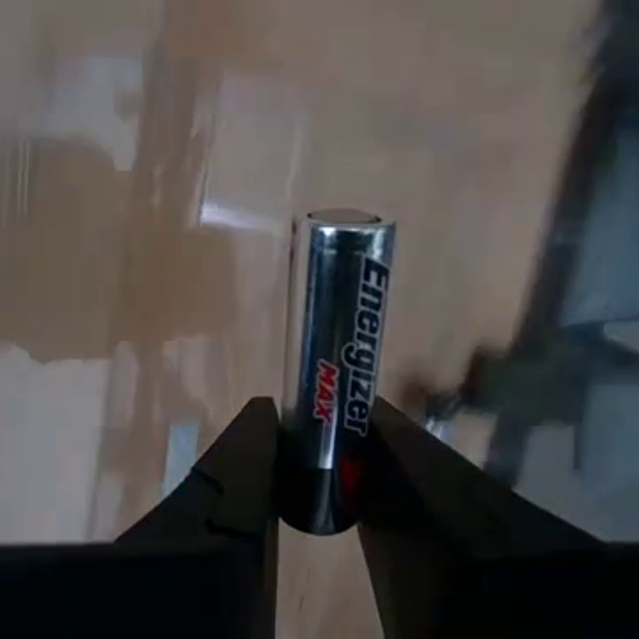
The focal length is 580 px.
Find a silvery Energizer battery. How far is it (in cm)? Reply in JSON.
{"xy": [339, 238], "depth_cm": 7.5}
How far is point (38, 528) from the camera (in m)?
0.174
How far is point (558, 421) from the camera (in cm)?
24.0
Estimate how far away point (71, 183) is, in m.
0.158
